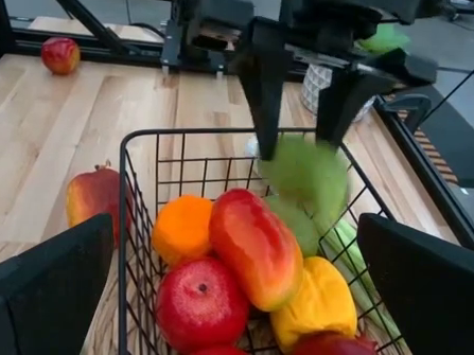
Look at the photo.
Is the fingertip distance to the green pear-like fruit at (303,173) shorter than 3 in? (yes/no)
=> No.
lateral/vertical alignment correction for the red fruit at (203,302)
A rough figure will do.
=> 1 in left, 5 in down.
